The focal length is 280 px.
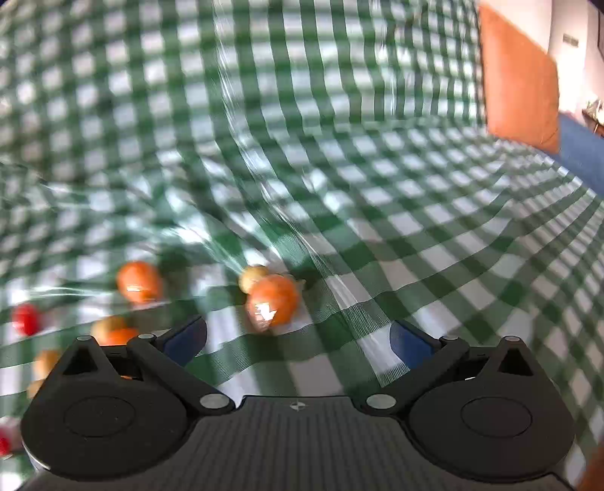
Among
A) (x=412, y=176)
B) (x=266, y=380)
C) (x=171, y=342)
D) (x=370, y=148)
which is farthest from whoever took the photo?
(x=370, y=148)

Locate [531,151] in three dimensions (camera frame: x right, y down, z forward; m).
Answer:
(0.628, -0.276, 0.535)

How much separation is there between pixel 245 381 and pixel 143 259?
0.16 metres

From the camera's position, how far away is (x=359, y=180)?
13.97 inches

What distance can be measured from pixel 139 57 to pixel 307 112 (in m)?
0.30

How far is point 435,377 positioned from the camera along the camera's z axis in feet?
0.21

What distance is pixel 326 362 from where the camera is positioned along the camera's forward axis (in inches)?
7.11

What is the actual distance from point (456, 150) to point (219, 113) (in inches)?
16.57

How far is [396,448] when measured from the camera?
4.2 cm

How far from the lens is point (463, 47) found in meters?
0.48

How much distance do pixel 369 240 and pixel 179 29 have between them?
1.411 feet

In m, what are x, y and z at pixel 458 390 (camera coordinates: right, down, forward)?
(0.039, 0.034, 0.055)

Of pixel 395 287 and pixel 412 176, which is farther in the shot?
pixel 412 176

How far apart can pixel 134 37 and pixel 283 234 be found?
40.5 cm

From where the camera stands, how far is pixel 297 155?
14.86 inches

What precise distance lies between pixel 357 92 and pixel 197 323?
48.3 cm

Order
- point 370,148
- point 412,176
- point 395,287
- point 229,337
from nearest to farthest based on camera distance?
1. point 229,337
2. point 395,287
3. point 412,176
4. point 370,148

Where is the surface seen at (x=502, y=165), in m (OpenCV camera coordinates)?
(0.374, -0.161, 0.405)

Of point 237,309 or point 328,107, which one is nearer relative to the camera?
point 237,309

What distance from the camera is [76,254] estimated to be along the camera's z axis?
24.3 cm

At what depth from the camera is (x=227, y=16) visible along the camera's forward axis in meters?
0.33

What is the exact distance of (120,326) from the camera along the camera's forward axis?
179 millimetres

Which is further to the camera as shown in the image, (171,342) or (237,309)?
(237,309)
